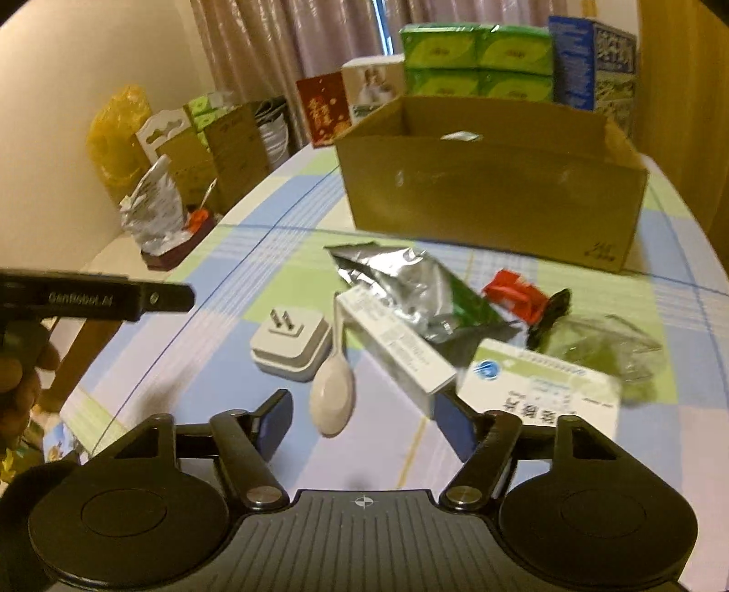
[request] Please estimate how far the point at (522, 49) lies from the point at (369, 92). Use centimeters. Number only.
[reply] 30.9
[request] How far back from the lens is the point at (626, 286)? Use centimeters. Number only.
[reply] 29.3
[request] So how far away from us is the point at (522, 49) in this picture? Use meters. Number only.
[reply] 0.392
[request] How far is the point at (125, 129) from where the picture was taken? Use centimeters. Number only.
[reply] 107.8
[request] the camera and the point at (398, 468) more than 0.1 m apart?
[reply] yes
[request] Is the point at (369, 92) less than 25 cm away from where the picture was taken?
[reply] no
